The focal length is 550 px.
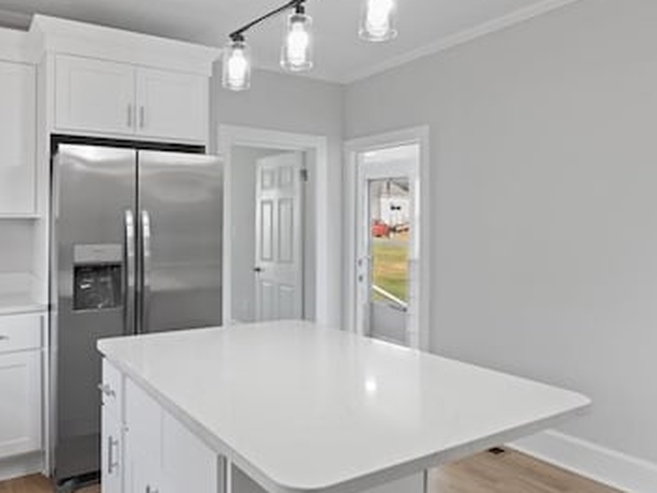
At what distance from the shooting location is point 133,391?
180 cm

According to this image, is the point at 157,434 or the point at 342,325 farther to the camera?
the point at 342,325

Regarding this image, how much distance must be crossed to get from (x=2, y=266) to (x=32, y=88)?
106cm

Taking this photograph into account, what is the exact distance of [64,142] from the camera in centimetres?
281

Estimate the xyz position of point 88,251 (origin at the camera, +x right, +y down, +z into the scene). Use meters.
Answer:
(-1.24, 0.02, 2.72)

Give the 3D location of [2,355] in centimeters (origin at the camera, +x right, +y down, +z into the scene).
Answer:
(-165, 55, 263)

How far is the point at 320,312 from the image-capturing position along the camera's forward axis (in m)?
4.64

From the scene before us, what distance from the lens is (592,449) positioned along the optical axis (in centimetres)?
313

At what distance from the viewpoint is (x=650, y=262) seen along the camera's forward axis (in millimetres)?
2874

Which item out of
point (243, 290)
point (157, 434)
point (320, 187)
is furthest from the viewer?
point (243, 290)

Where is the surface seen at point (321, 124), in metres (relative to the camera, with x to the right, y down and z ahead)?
(-0.07, -1.03, 4.60)

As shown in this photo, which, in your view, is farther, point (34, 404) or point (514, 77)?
point (514, 77)

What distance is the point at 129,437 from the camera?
6.04 ft

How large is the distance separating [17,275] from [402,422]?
8.98 feet

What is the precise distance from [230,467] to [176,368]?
471mm

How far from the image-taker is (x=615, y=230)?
3.00m

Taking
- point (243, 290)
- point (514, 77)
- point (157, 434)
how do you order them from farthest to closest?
point (243, 290), point (514, 77), point (157, 434)

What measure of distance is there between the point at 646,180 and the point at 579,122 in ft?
1.53

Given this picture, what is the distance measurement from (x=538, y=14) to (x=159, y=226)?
245 cm

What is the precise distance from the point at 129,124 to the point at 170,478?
2096mm

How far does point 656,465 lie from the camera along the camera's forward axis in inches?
114

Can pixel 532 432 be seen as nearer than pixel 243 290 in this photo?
Yes

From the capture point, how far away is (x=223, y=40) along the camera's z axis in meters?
3.62
